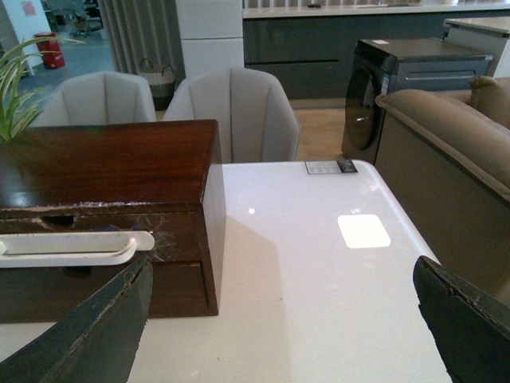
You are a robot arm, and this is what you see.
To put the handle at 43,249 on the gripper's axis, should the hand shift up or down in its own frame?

down

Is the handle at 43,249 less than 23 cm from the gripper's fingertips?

no

